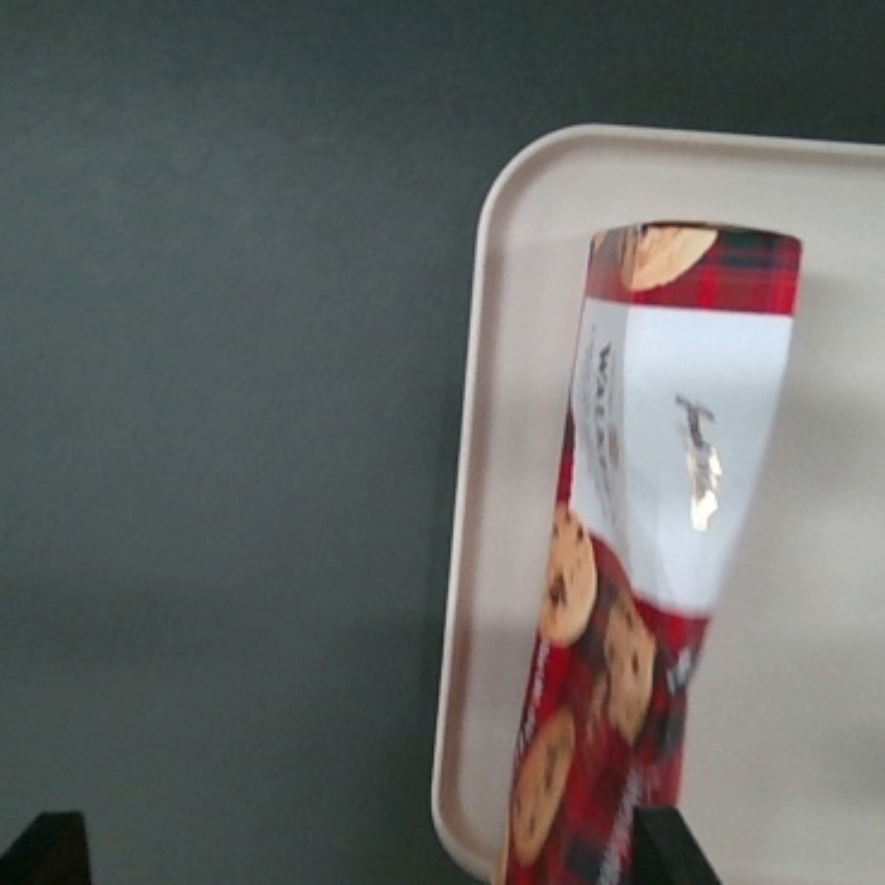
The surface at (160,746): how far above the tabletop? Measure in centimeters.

0.0

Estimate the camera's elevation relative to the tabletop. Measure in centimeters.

32.3

